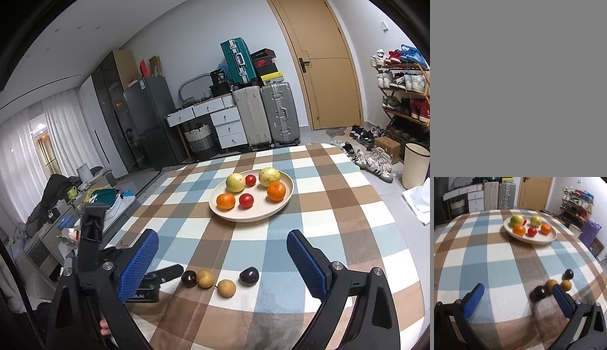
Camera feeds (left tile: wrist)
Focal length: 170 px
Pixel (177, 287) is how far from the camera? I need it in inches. ~8.0 in.
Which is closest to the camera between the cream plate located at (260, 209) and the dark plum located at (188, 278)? The dark plum.
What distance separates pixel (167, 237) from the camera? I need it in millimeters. ~311 mm.
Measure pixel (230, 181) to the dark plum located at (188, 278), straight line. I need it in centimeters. ~22.3 cm.
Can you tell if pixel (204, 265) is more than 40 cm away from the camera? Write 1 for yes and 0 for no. 0
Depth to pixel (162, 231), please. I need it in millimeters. ~332 mm.
